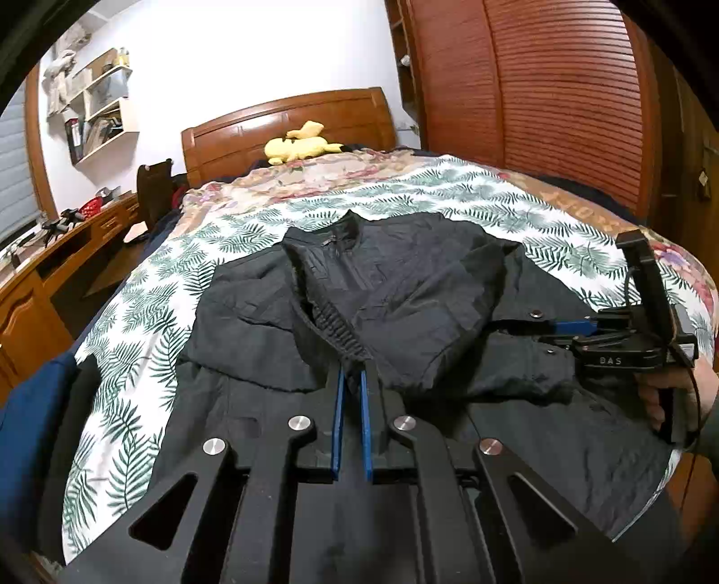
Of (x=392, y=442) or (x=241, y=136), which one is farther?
(x=241, y=136)

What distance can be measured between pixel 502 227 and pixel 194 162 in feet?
5.740

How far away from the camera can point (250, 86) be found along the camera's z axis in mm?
1294

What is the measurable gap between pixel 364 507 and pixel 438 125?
1667mm

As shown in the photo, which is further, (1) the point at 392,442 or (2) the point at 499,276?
(2) the point at 499,276

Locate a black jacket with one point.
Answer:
(405, 324)

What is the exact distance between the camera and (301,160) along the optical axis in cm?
136.8

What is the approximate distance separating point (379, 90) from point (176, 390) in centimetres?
200.9

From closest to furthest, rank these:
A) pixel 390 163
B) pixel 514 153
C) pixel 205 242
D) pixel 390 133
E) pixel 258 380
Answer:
1. pixel 258 380
2. pixel 205 242
3. pixel 514 153
4. pixel 390 163
5. pixel 390 133

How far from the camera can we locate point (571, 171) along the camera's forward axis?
61.5 centimetres

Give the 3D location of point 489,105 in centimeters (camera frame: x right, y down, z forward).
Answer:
(57.8, -82.9, 83.9)

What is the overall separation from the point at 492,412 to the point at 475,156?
1.287 meters

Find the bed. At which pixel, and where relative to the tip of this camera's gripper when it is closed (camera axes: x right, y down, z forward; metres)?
(517, 211), offset (0.388, -0.248, 0.411)

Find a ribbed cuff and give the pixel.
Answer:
(335,328)

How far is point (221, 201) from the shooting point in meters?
1.130

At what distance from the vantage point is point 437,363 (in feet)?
0.578

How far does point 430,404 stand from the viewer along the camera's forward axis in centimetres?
20.4

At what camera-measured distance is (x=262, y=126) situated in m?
1.403

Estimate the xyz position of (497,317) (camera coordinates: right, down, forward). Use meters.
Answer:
(0.145, 0.015, 0.250)

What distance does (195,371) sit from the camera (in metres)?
0.279
